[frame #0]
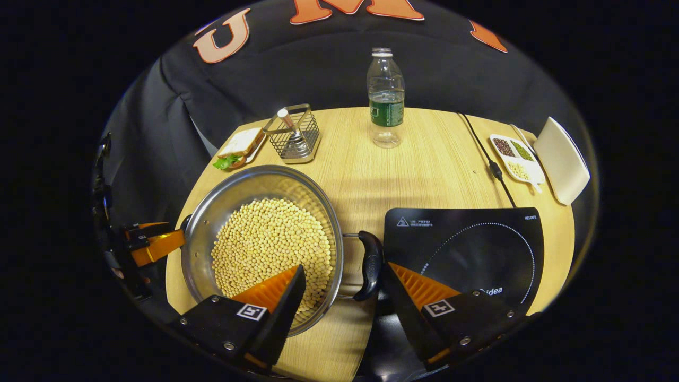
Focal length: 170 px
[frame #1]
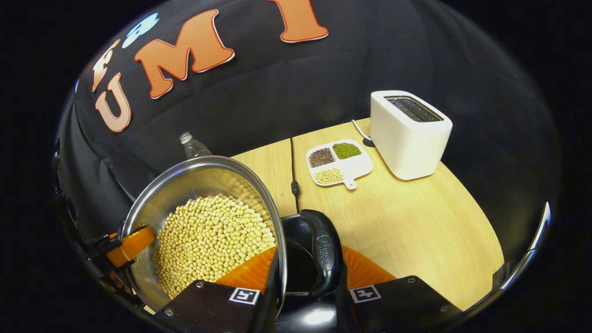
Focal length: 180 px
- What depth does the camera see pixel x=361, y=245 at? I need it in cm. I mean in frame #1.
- The range from the camera to pixel x=361, y=245 is 24.9 cm.
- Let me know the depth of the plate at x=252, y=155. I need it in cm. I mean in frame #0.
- From the lens, the plate at x=252, y=155 is about 33.9 cm away.
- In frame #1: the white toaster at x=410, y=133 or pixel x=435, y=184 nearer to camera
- Of the white toaster at x=410, y=133 and pixel x=435, y=184, nearest the camera position is the white toaster at x=410, y=133.
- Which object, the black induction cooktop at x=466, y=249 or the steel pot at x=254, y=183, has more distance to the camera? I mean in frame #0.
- From the camera's viewpoint, the farther of the black induction cooktop at x=466, y=249 and the steel pot at x=254, y=183 is the steel pot.
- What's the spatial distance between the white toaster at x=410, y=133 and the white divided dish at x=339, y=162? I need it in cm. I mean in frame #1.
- The vector from the white toaster at x=410, y=133 to the white divided dish at x=339, y=162 has a length of 19.4 cm.
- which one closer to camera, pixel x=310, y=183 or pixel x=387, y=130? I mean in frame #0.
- Comparing how far pixel x=310, y=183 and pixel x=387, y=130 are from the camera, the nearer is pixel x=310, y=183.
